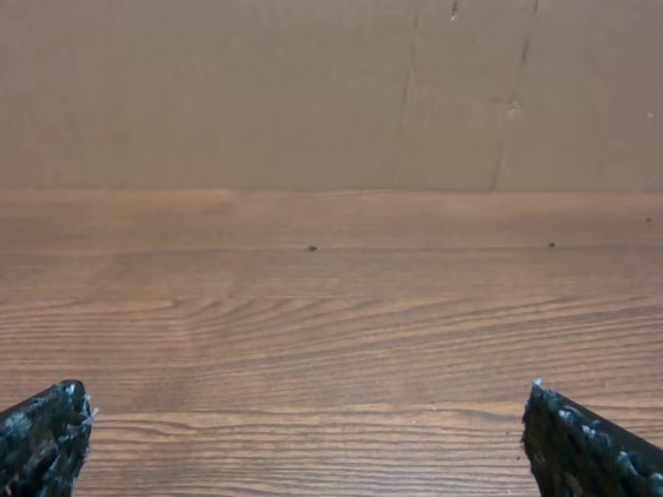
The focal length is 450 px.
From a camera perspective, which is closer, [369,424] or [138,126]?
[369,424]

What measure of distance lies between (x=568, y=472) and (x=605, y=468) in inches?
0.48

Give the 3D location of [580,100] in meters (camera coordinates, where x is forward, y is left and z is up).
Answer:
(0.602, -0.330, 0.197)

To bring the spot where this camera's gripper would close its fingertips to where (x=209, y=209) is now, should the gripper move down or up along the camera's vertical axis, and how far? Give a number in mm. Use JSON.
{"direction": "up", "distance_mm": 82}

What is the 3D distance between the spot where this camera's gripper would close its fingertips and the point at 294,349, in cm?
25.0

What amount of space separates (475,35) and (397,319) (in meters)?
0.384

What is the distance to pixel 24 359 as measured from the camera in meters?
0.317

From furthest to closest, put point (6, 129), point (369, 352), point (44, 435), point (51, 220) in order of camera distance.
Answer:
point (6, 129) → point (51, 220) → point (369, 352) → point (44, 435)

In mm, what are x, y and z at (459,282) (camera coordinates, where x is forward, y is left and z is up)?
(428, -120, -32)

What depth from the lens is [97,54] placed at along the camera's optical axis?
0.521 meters

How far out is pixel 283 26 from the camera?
52.6 centimetres

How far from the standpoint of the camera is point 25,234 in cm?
47.2

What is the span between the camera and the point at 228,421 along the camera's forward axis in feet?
0.921

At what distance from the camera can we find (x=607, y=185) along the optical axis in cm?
66.6

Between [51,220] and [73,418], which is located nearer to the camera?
[73,418]

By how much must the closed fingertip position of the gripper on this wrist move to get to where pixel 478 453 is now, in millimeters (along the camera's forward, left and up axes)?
(176, -93, -90)

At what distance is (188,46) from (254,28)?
0.269 ft

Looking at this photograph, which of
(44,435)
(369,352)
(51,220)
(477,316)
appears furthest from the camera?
(51,220)

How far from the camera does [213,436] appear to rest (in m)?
0.271

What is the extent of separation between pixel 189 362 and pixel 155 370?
2.4 cm

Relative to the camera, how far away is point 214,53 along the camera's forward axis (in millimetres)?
533

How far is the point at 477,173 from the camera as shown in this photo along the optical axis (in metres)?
0.639

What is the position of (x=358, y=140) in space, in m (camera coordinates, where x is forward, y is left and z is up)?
(0.601, -0.035, 0.145)

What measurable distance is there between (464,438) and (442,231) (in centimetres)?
27.6

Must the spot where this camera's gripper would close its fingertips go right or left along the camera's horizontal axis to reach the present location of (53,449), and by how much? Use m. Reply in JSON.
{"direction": "left", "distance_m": 0.047}

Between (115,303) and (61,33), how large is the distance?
349 mm

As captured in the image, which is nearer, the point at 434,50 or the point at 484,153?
the point at 434,50
